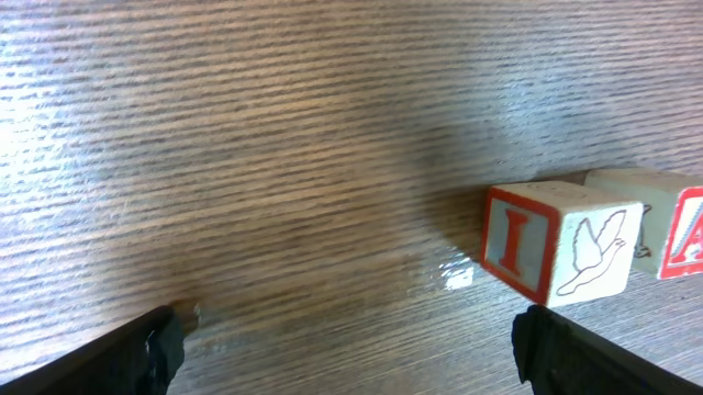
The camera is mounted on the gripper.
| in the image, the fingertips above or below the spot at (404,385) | above |
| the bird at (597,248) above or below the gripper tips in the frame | above |
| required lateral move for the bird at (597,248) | right |
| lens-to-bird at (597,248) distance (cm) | 9.8 |
